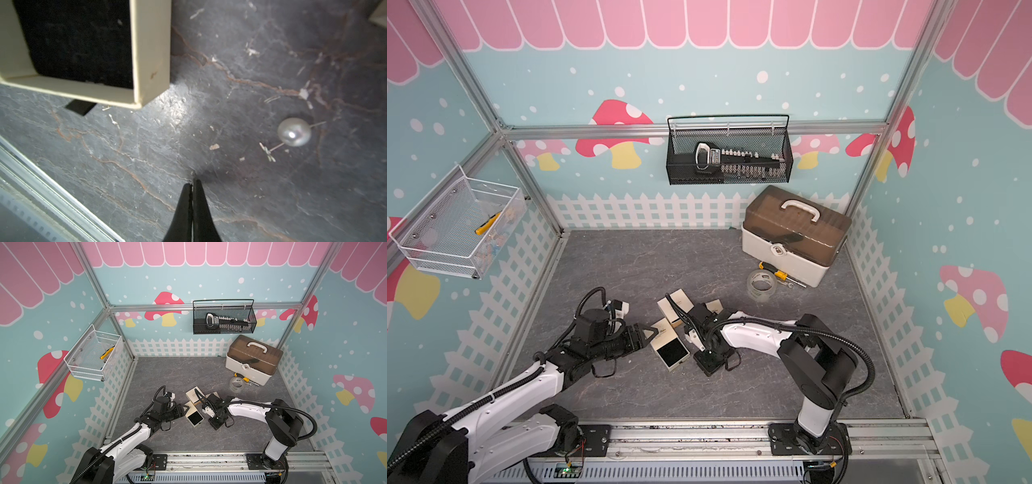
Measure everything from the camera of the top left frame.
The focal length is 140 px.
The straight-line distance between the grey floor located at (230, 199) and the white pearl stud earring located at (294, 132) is 2.6 inches.
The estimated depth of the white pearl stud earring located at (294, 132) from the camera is 2.6 inches.
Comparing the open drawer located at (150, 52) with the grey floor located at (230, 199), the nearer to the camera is the open drawer.
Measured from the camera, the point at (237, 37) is 2.6 inches away.
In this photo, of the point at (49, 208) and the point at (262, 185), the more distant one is the point at (49, 208).
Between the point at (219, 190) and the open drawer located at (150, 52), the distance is 3.8 inches.
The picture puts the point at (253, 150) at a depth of 3.3 inches.
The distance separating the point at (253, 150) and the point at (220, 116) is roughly 1.1 inches.
